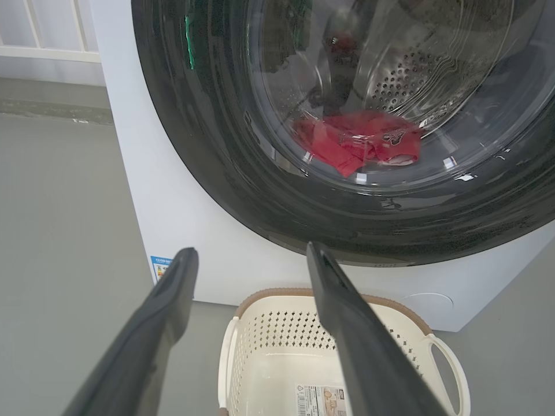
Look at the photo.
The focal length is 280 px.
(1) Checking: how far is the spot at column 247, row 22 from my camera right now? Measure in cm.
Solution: In this image, the depth of the spot at column 247, row 22 is roughly 25.0 cm.
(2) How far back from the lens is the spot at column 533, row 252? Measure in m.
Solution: The spot at column 533, row 252 lies at roughly 0.405 m from the camera.
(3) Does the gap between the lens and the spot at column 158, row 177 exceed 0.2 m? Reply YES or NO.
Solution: YES
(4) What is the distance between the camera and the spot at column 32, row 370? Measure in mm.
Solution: Relative to the camera, the spot at column 32, row 370 sits at a depth of 400 mm.
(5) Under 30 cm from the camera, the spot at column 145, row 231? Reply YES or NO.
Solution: NO
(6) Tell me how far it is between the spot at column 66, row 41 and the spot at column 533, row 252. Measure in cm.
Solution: The spot at column 66, row 41 and the spot at column 533, row 252 are 131.8 cm apart.
